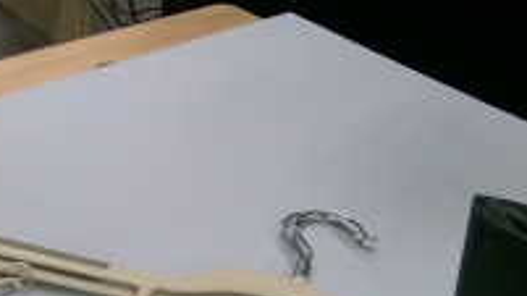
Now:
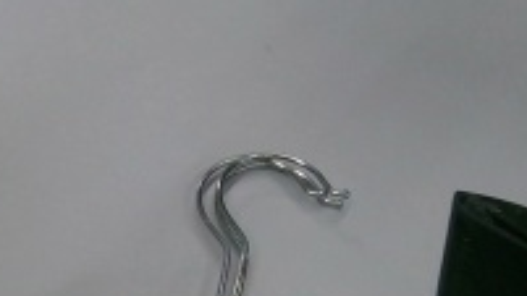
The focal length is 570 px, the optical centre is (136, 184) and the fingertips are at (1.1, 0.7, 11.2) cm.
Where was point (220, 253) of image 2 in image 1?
[295, 259]
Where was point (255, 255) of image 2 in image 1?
[316, 264]
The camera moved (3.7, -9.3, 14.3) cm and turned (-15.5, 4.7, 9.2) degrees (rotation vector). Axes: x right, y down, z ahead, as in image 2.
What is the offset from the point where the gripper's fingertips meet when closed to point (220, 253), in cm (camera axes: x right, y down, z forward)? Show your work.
In image 1: (295, 259)
Lens distortion: small
With the camera's turn undone = (295, 259) rotated by (15.5, -4.7, -9.2) degrees = (244, 82)
Shift in y = 82 - 253 = -171 px
Pixels from centre = 82 - 184 = -102 px
Depth = (focal length * move down - pixels from centre * move ahead) / shift = (570 * (-9.3) - (-102) * 14.3) / (-171) = (-5301 - (-1458.6)) / (-171) = -3842.4 / (-171) = 22.5 cm
Right of the camera = (x - centre x) * depth / focal length = (220 - 136) * 22.5 / 570 = 3.3 cm
Down from the camera = (y - centre y) * depth / focal length = (253 - 184) * 22.5 / 570 = 2.7 cm
Offset = (right, down, depth) - fingertips = (3.3, 2.7, 22.5) - (1.1, 0.7, 11.2) = (2.2, 2.0, 11.3) cm
Would the fingertips close on that exact spot? no
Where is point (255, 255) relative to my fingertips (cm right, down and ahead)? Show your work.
In image 1: (316, 264)
Lens distortion: small
With the camera's turn undone = (316, 264) rotated by (15.5, -4.7, -9.2) degrees = (264, 84)
Shift in y = 84 - 255 = -171 px
Pixels from centre = 84 - 184 = -100 px
Depth = (focal length * move down - pixels from centre * move ahead) / shift = (570 * (-9.3) - (-100) * 14.3) / (-171) = (-5301 - (-1430)) / (-171) = -3871 / (-171) = 22.6 cm
Right of the camera = (x - centre x) * depth / focal length = (255 - 136) * 22.6 / 570 = 4.7 cm
Down from the camera = (y - centre y) * depth / focal length = (255 - 184) * 22.6 / 570 = 2.8 cm
Offset = (right, down, depth) - fingertips = (4.7, 2.8, 22.6) - (1.1, 0.7, 11.2) = (3.6, 2.1, 11.4) cm
Would the fingertips close on that exact spot? no
